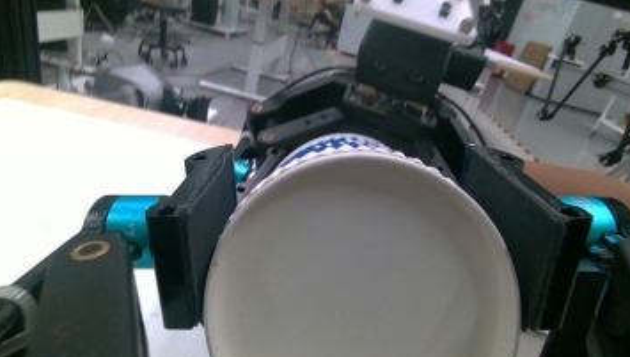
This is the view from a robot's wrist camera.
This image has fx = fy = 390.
Tell me how far into the scene the cup @ (364, 283) sits, measured from the camera. Tell me briefly.
The depth is 82 mm.

Tell me how far into the scene the spot at (173, 345) sits, measured from the camera. Tell me briefly.
The depth is 242 mm.

Tell me how far into the scene the spot at (595, 208) sits, measured from the camera. Tell me briefly.
The depth is 81 mm.

Tell me how far into the scene the spot at (189, 352) sits, measured from the camera. Tell me briefly.
The depth is 241 mm.

Tell me how far into the scene the spot at (158, 103) sits, measured from the camera. Tell me briefly.
The depth is 1873 mm.

